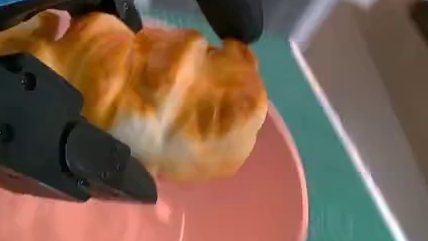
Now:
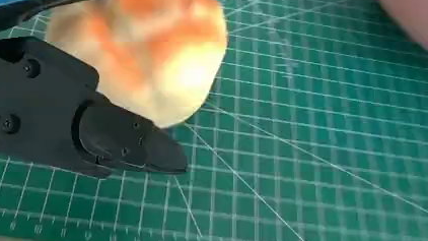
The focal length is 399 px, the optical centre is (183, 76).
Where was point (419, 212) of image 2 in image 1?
out of view
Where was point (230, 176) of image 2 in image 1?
out of view
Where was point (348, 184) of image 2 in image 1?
out of view
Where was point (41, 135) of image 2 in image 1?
on the gripper
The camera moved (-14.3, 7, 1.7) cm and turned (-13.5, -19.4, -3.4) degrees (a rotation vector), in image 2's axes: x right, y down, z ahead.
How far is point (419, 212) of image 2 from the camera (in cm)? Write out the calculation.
Same point in image 1: out of view, so can't triangulate
Depth ≈ 17.9 cm
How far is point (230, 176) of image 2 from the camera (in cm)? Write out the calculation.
Same point in image 1: out of view, so can't triangulate
Depth ≈ 17.4 cm
